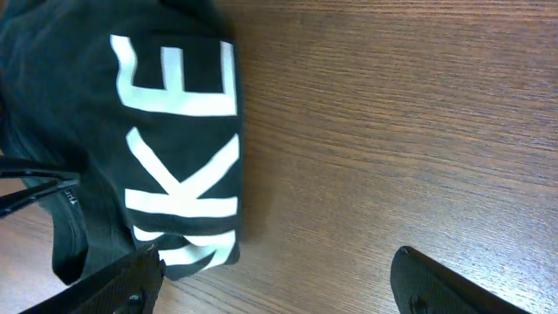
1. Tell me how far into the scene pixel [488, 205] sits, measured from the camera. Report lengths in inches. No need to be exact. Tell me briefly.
The depth of pixel [488, 205] is 7 in.
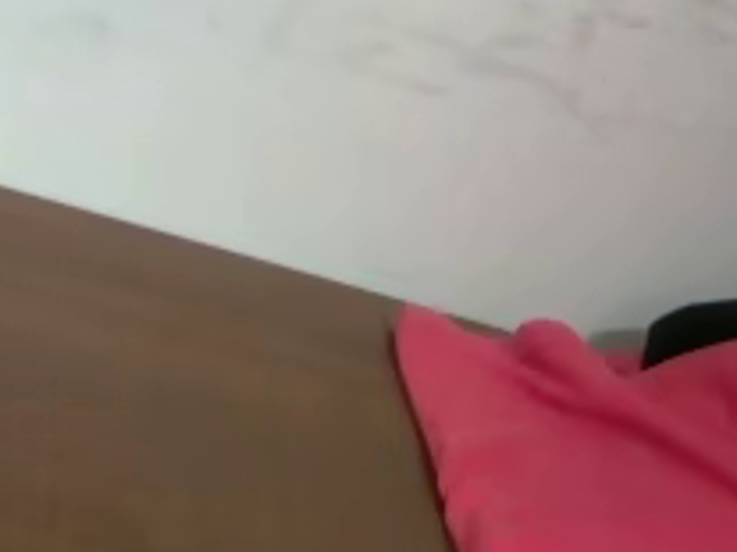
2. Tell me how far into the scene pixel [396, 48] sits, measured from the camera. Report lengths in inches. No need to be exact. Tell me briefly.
The depth of pixel [396, 48] is 23 in.
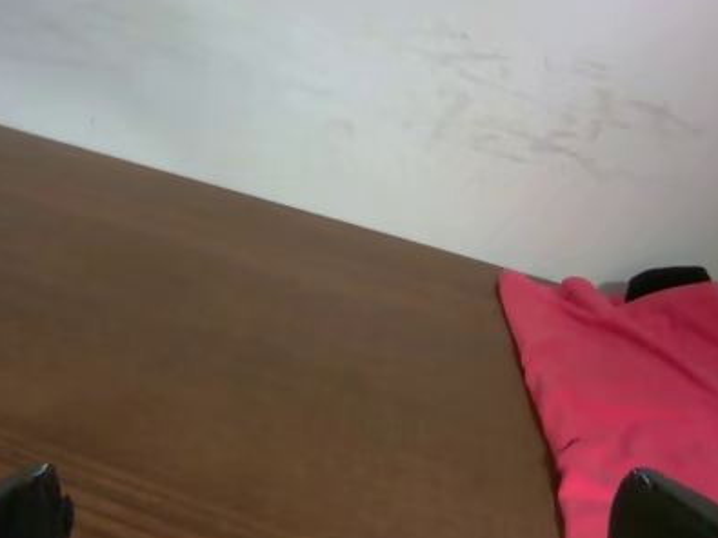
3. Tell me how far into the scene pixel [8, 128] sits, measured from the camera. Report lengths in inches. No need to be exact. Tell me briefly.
The depth of pixel [8, 128] is 25 in.
